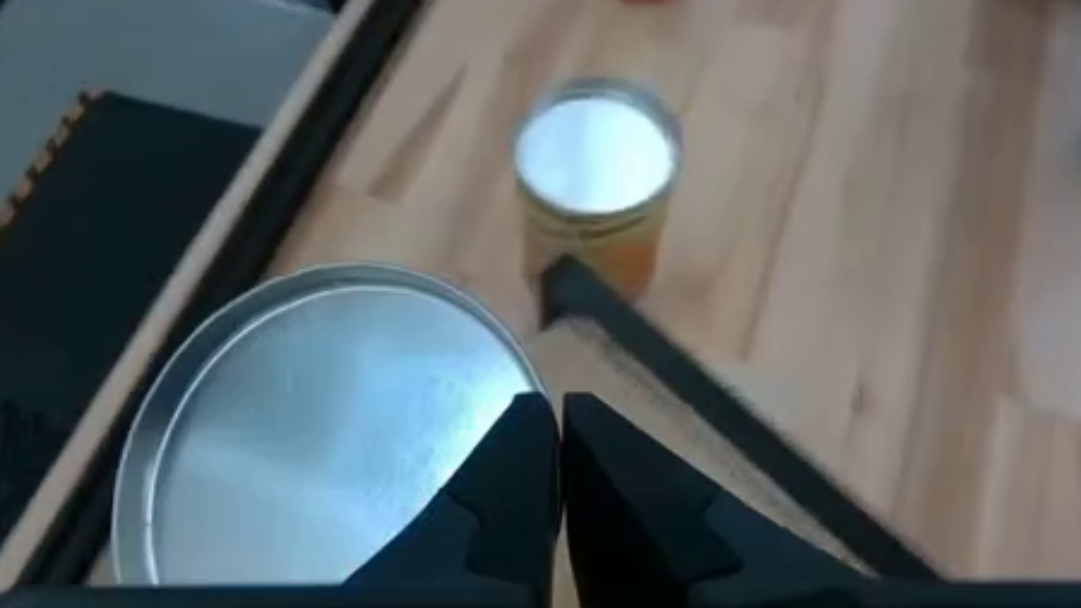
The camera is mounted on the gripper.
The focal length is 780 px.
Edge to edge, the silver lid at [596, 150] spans 6.6 centimetres.
